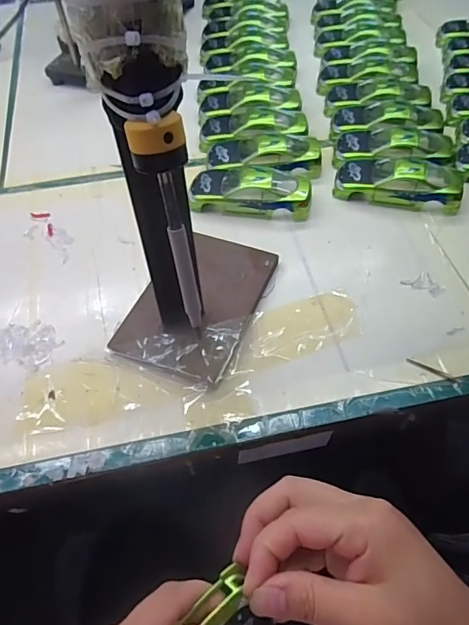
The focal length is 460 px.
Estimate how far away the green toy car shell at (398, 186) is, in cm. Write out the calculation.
Endpoints: (335, 174), (464, 190)
Physical span ≈ 13.9 cm
Span in the image = √((464 − 335)² + (190 − 174)²) = 130 px
Depth = focal length × physical span ÷ span in the image = 460 × 13.9 ÷ 130 = 49.2 cm
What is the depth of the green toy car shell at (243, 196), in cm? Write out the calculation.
Endpoints: (190, 186), (311, 197)
Physical span ≈ 12.9 cm
Span in the image = √((311 − 190)² + (197 − 186)²) = 121 px
Depth = focal length × physical span ÷ span in the image = 460 × 12.9 ÷ 121 = 49.0 cm
